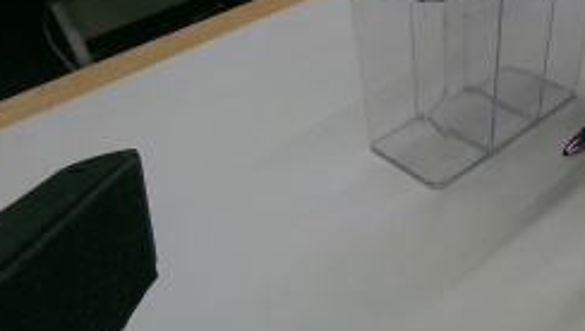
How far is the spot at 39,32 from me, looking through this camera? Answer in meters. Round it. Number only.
1.79
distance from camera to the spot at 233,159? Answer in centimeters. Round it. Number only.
33
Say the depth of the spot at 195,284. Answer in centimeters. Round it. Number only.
26
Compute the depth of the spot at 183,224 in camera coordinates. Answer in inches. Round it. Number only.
12
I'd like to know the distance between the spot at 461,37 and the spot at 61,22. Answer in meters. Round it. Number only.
1.67
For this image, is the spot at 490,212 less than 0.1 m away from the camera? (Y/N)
N
